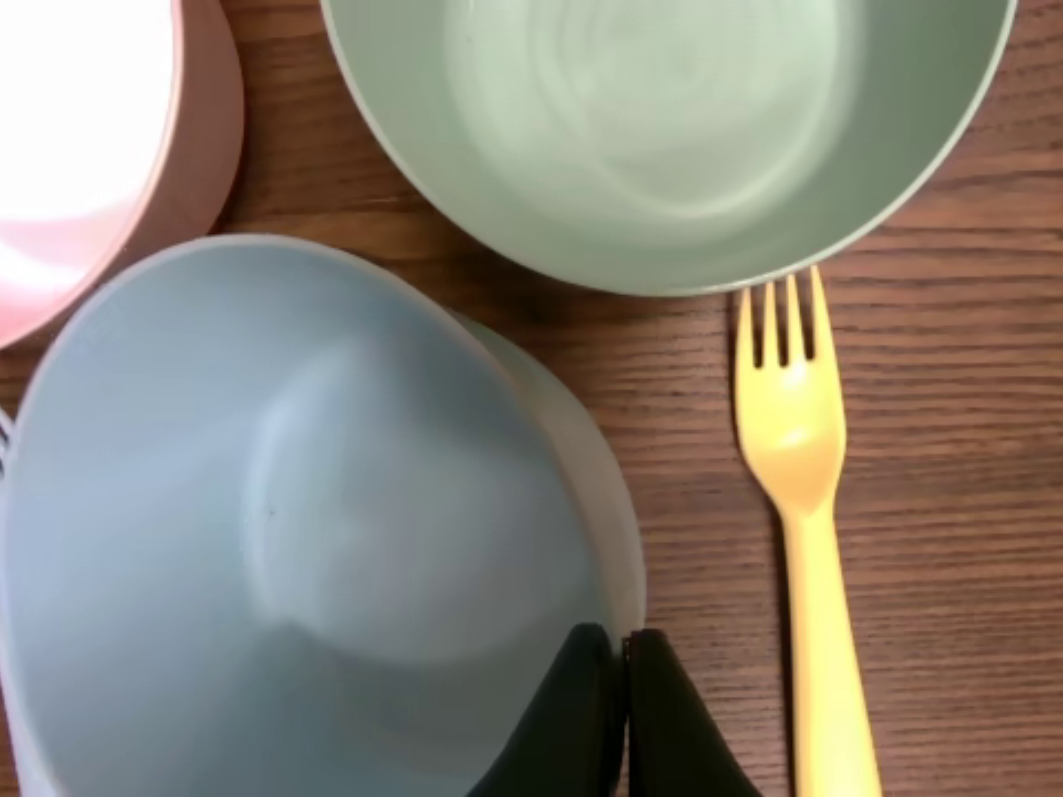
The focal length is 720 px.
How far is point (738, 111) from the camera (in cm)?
16.6
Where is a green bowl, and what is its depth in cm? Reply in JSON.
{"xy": [667, 145], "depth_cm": 16.7}
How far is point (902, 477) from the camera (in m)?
0.177
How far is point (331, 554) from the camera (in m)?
0.144
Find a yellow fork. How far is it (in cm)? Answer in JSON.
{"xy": [785, 395], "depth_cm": 17.0}
